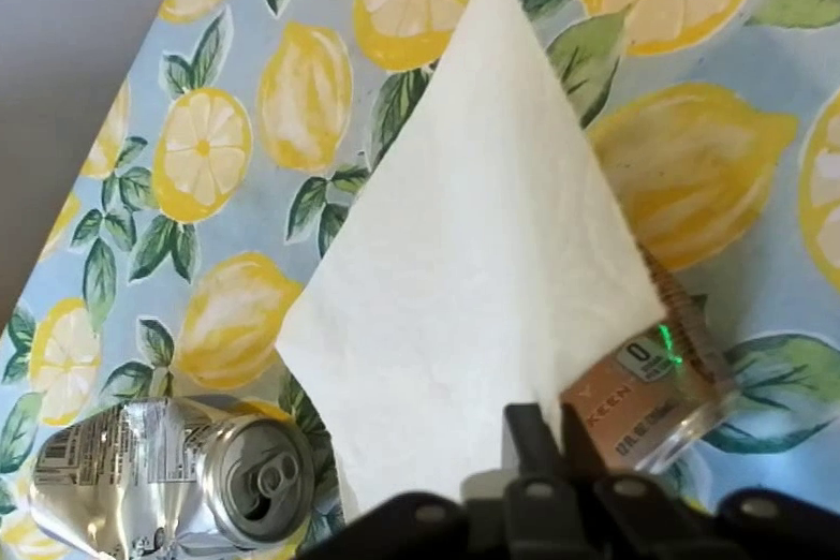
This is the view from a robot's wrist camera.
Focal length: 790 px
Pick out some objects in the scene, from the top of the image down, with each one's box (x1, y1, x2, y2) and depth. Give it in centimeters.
brown aluminum can: [561, 249, 737, 473], 21.8 cm
round metal lid: [202, 417, 315, 547], 33.0 cm

